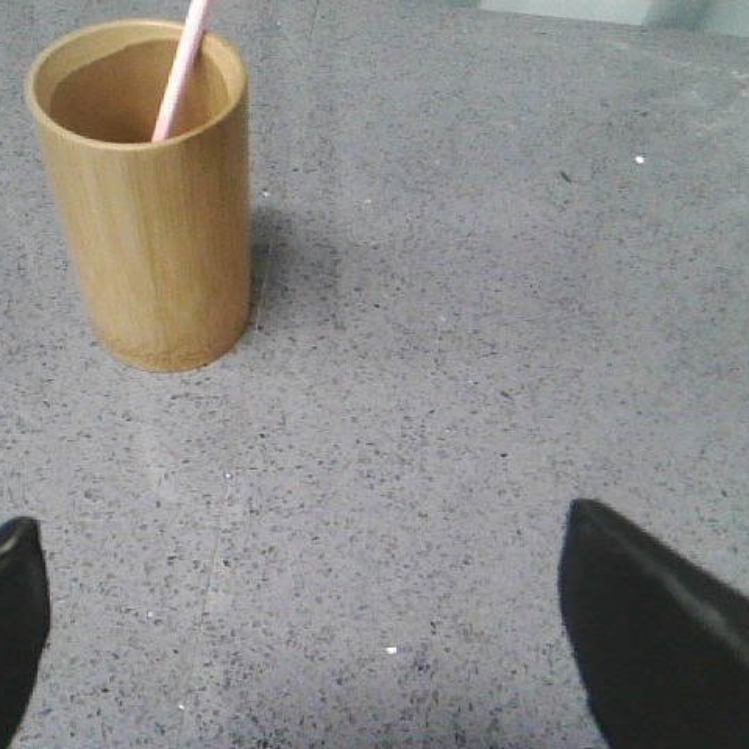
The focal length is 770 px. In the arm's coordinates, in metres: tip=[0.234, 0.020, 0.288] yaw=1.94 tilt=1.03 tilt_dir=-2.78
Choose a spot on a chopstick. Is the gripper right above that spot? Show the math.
Chopstick: at (181, 70)
Where the gripper would land: below the picture
Error right in the picture ≈ -0.049 m
Error up in the picture ≈ 0.228 m
Picture right, in the arm's axes = (cos(yaw), sin(yaw)) = (cos(1.94), sin(1.94)) = (-0.361, 0.933)
Picture up, in the arm's axes = (-sin(yaw), cos(yaw)) = (-0.933, -0.361)
Move = error right × picture right + error up × picture up = -0.049 × (-0.361, 0.933) + 0.228 × (-0.933, -0.361) = (-0.195, -0.128) m
Goal = tip + move = (0.234, 0.020) + (-0.195, -0.128) = (0.039, -0.108) m
Distance to move = √((-0.195)² + (-0.128)²) = 0.233 m
Lined up (within 0.02 m)? 0.233 ≥ 0.02, so no
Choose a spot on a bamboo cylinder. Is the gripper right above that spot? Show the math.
Bamboo cylinder: at (145, 194)
Where the gripper would land: below the picture
Error right in the picture ≈ -0.057 m
Error up in the picture ≈ 0.167 m
Picture right, in the arm's axes = (cos(yaw), sin(yaw)) = (cos(1.94), sin(1.94)) = (-0.361, 0.933)
Picture up, in the arm's axes = (-sin(yaw), cos(yaw)) = (-0.933, -0.361)
Move = error right × picture right + error up × picture up = -0.057 × (-0.361, 0.933) + 0.167 × (-0.933, -0.361) = (-0.135, -0.113) m
Goal = tip + move = (0.234, 0.020) + (-0.135, -0.113) = (0.099, -0.093) m
Distance to move = √((-0.135)² + (-0.113)²) = 0.176 m
Lined up (within 0.02 m)? 0.176 ≥ 0.02, so no
